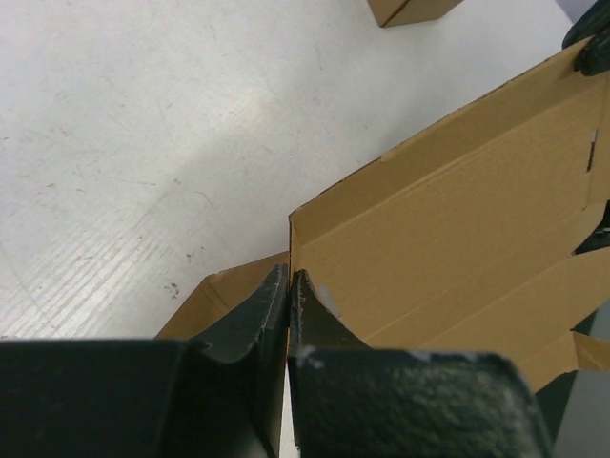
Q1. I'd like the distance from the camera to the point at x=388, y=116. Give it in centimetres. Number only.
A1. 37.7

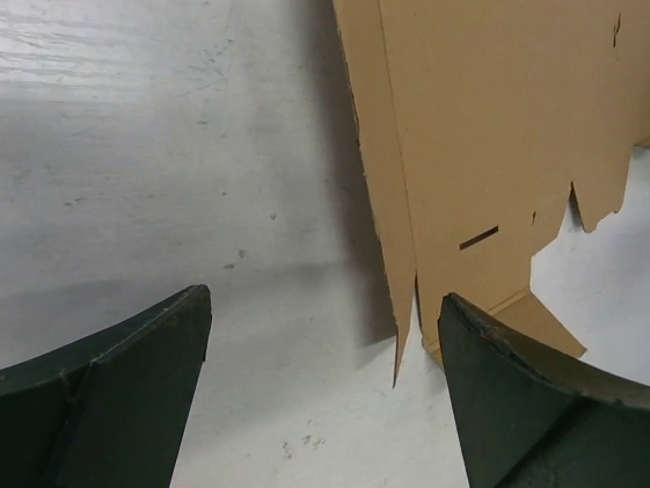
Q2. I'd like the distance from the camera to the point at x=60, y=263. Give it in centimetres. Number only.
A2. 14.8

